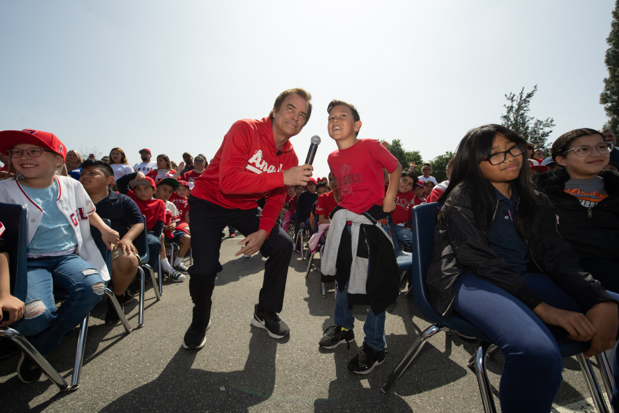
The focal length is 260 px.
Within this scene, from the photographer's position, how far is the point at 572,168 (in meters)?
2.26

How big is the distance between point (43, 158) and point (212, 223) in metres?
1.33

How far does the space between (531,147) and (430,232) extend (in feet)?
16.1

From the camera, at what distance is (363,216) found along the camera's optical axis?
2068 mm

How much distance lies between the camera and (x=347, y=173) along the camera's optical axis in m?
2.18

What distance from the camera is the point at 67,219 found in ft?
6.86

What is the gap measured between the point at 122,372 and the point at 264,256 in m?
1.34

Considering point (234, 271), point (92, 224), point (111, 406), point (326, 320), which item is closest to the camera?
point (111, 406)

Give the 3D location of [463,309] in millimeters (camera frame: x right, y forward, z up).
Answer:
(801, 1366, -536)

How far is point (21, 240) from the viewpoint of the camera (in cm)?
167

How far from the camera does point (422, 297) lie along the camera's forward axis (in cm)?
165

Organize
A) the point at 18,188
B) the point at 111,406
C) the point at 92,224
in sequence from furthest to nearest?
the point at 92,224 → the point at 18,188 → the point at 111,406

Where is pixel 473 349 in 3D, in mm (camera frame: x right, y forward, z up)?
(1444, 2307, -1258)

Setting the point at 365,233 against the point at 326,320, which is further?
the point at 326,320

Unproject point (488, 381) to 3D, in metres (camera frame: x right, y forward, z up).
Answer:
(0.84, 1.24, -0.82)

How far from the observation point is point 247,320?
9.22 ft

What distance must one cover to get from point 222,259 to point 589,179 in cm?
539

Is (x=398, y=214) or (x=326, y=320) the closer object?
(x=326, y=320)

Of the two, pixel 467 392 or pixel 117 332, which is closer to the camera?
pixel 467 392

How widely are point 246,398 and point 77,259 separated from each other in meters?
1.69

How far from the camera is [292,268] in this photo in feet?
15.9

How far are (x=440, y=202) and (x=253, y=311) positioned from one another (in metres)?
2.34

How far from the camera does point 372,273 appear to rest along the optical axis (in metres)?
1.96
